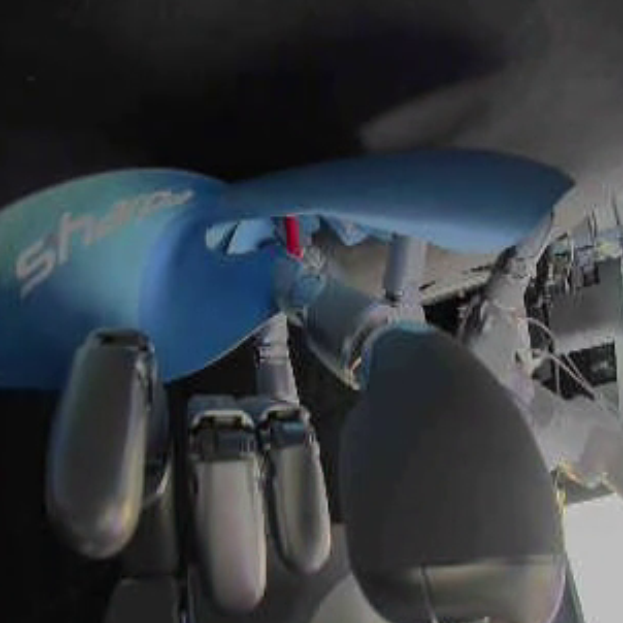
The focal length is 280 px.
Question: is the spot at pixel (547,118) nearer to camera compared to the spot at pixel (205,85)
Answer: nope

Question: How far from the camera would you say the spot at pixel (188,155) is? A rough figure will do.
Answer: ~9 centimetres

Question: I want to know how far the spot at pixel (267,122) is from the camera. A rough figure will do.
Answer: ~9 centimetres

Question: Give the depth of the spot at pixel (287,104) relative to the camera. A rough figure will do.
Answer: ~9 centimetres

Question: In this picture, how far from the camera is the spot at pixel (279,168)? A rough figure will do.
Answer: ~12 centimetres

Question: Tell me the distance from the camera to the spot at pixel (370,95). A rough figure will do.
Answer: ~9 centimetres

